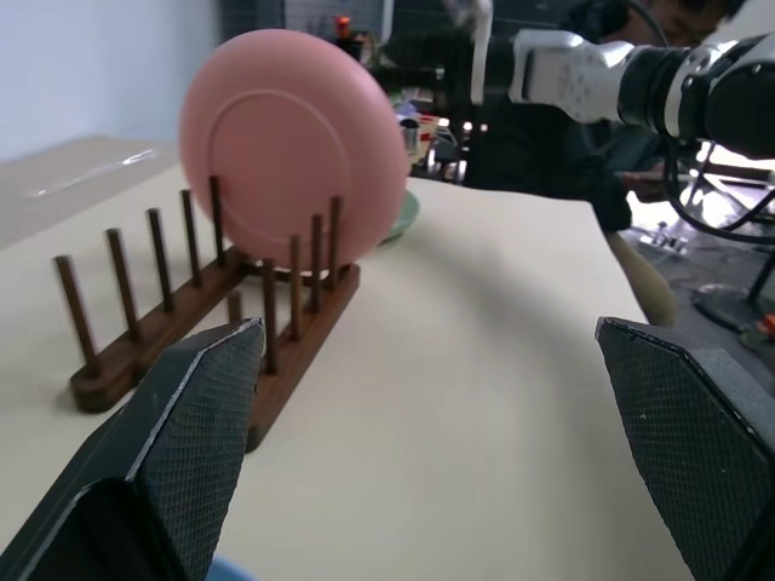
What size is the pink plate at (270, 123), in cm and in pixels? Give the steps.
True size ≈ 18.2 cm
Edges: (212, 57), (376, 243)
Size in pixels = √((376 - 212)² + (243 - 57)²) = 248 px
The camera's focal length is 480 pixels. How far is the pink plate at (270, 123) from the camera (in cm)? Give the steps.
Distance from the camera = focal length · true size / size in pixels = 480 · 18.2 / 248 = 35.2 cm
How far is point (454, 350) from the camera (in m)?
0.364
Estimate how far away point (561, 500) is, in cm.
25.5
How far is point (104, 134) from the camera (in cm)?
76.1
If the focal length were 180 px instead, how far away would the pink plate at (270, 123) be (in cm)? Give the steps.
Distance from the camera = focal length · true size / size in pixels = 180 · 18.2 / 248 = 13.2 cm
